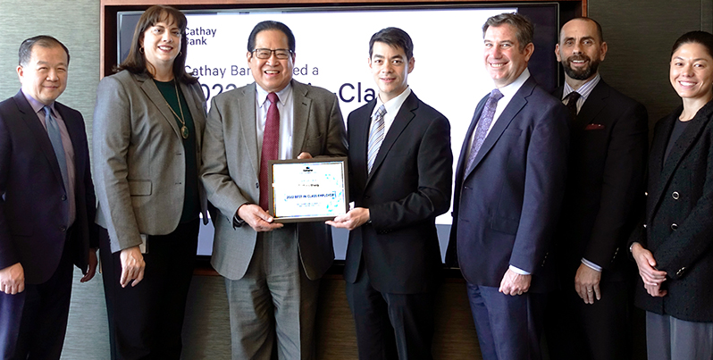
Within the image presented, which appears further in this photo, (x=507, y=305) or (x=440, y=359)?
(x=440, y=359)

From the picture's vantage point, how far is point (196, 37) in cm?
299

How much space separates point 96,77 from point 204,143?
1.06 meters

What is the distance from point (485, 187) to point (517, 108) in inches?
12.8

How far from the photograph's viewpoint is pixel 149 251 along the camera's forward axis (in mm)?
2342

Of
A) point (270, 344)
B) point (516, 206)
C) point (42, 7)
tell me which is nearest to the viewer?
point (516, 206)

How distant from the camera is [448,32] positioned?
287 cm

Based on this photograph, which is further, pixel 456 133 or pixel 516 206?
pixel 456 133

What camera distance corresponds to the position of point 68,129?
98.1 inches

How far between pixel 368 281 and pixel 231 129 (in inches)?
34.7

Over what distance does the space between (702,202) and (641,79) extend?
3.20 feet

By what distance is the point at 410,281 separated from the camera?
2.20 metres

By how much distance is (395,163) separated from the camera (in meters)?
2.22

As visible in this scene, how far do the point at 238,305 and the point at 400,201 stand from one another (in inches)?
34.2

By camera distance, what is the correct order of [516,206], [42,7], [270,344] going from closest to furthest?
[516,206]
[270,344]
[42,7]

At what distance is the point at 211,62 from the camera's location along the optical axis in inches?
118

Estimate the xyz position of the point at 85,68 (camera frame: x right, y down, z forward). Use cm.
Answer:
(-150, -62, 302)

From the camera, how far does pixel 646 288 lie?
2130mm

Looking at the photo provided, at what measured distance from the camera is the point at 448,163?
7.37 ft

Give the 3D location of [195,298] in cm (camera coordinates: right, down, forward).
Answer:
(-85, 63, 289)

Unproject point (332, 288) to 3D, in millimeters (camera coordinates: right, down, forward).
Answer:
(-121, 559, 2797)

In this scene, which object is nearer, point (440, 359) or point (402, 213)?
point (402, 213)

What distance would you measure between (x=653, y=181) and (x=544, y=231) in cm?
53
